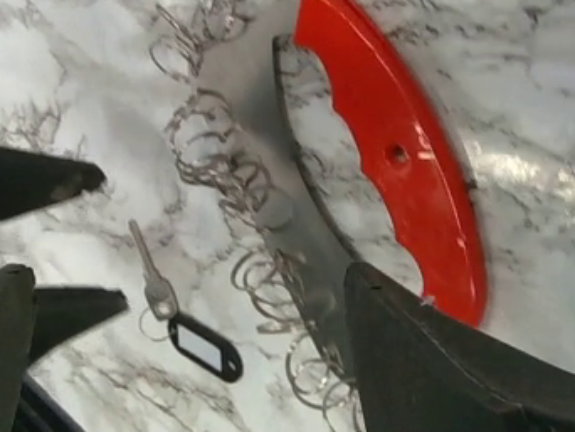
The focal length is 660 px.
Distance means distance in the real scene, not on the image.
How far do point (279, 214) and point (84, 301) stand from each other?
0.08 metres

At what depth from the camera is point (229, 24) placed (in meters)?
0.24

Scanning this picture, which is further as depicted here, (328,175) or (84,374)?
(84,374)

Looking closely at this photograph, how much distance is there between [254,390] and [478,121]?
0.16 m

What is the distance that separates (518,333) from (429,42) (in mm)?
89

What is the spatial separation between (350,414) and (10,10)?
0.28 metres

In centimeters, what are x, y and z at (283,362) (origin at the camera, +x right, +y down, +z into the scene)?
(-0.2, 6.1, 28.0)

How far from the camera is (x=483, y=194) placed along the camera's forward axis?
197 mm

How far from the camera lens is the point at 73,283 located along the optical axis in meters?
0.39

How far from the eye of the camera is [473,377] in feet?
0.28

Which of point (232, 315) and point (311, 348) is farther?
point (232, 315)

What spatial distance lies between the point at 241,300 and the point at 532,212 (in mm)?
136

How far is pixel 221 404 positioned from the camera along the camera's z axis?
32.0 cm

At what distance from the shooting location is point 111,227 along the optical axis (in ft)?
1.13

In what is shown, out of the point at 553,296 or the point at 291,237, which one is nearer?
the point at 553,296

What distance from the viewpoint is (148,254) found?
0.33m

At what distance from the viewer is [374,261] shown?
9.10 inches

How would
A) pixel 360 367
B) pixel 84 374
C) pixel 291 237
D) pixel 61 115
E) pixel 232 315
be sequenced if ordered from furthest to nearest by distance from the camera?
1. pixel 84 374
2. pixel 61 115
3. pixel 232 315
4. pixel 291 237
5. pixel 360 367

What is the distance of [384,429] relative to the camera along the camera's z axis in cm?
12.0

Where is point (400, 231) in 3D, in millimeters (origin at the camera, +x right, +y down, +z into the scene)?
(35, 5, 215)

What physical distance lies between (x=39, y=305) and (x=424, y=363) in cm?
13.8

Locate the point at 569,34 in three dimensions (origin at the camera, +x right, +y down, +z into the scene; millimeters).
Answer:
(69, -45, 169)

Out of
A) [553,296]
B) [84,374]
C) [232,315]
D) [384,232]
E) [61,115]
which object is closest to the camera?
[553,296]
